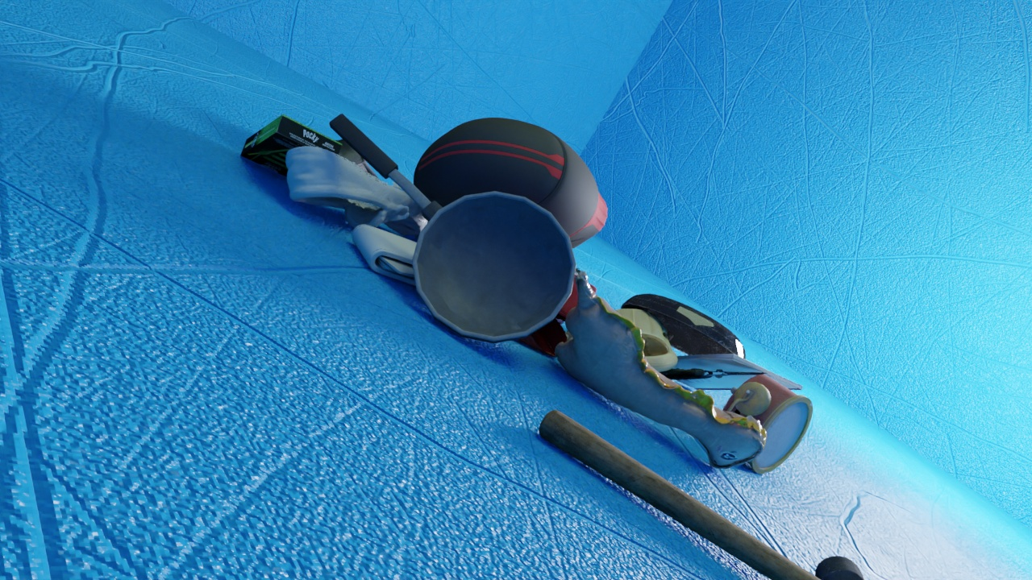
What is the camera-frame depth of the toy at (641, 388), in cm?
83.5
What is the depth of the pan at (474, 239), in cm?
84.2
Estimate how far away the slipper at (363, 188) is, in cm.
97.1
